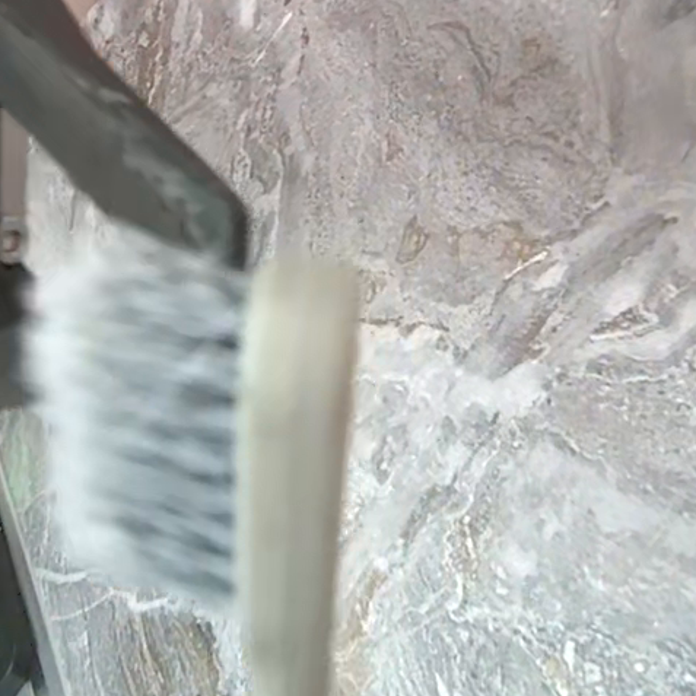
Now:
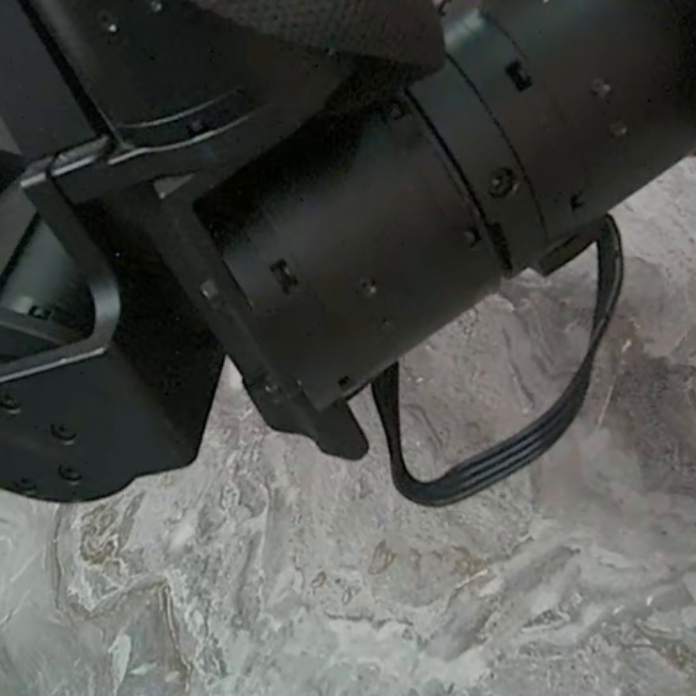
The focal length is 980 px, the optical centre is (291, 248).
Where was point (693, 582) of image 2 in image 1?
out of view
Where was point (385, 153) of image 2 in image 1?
moved
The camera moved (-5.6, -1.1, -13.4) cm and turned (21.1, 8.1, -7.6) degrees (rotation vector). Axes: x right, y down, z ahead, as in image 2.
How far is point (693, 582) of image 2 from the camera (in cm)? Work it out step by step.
Match in image 1: out of view, so can't triangulate
Depth ≈ 36.3 cm
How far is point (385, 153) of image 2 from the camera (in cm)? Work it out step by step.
Match in image 1: it moved, so can't triangulate
Depth ≈ 19.1 cm
